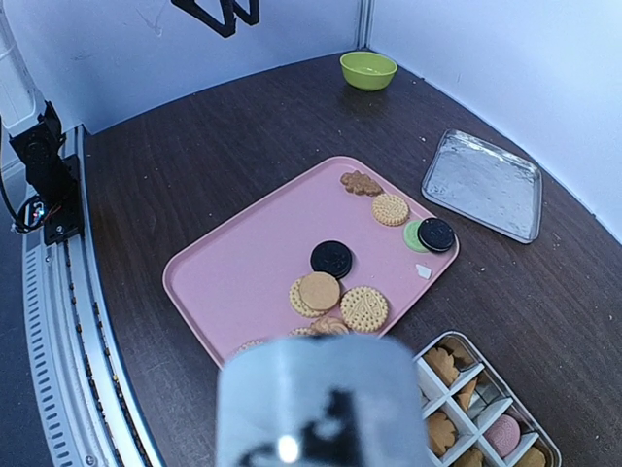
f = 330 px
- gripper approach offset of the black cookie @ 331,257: 0.259 metres
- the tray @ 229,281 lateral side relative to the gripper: left
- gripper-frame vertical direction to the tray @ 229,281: down
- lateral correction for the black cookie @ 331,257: right
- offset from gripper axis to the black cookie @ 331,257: 0.015 metres to the right; 0.085 metres down
